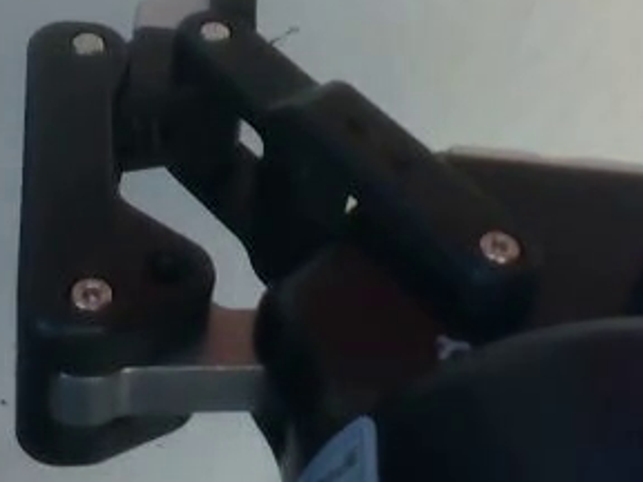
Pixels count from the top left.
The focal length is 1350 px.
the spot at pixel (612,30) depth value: 415 mm.
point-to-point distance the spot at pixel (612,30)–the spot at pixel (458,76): 50 mm.
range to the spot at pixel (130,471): 578 mm.
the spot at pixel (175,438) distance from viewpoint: 562 mm.
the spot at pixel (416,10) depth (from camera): 412 mm.
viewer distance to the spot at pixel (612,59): 422 mm.
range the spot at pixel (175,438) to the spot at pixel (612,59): 247 mm.
